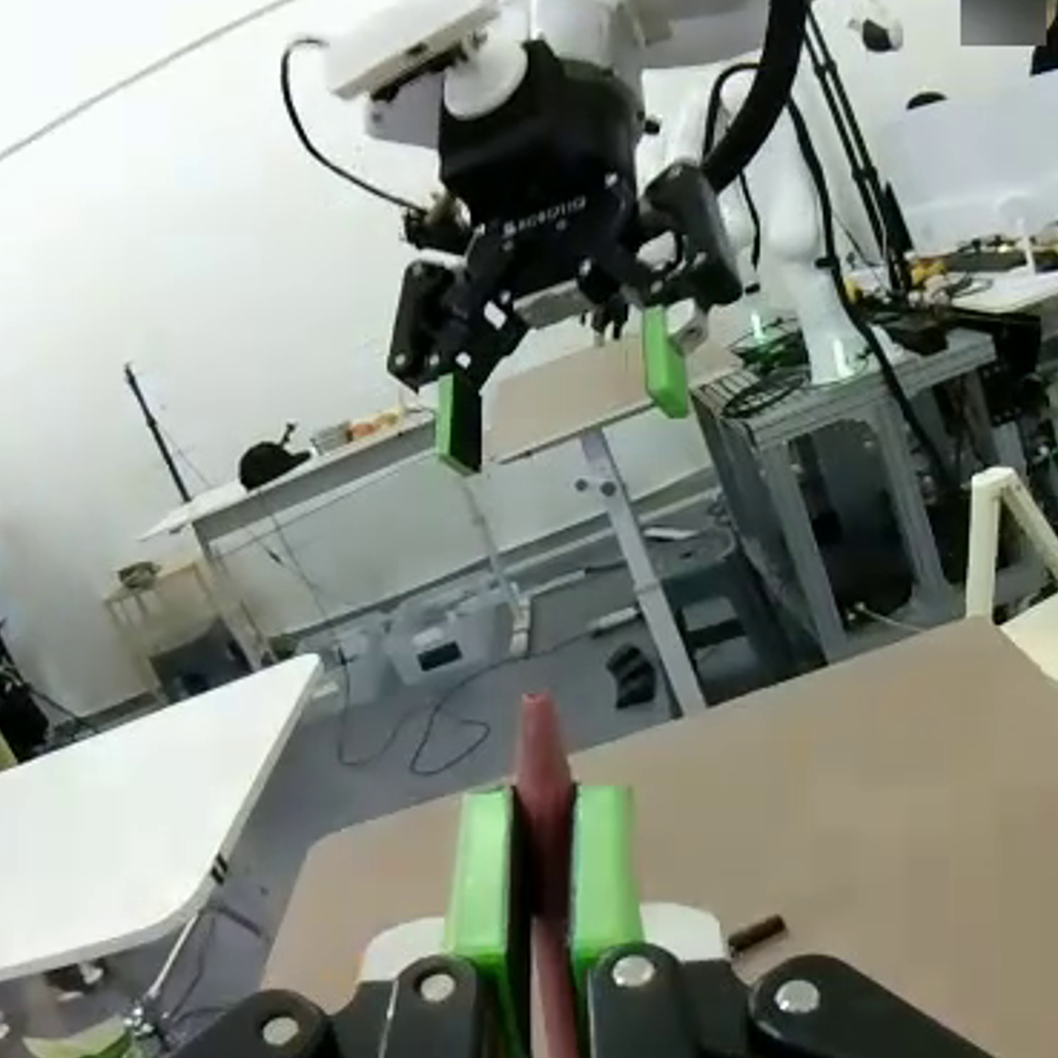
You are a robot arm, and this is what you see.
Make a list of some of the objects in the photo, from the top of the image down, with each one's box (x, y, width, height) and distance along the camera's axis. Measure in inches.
1. white folding table: [485, 333, 252, 381]; 102.2 in
2. white folding table: [140, 413, 390, 244]; 136.1 in

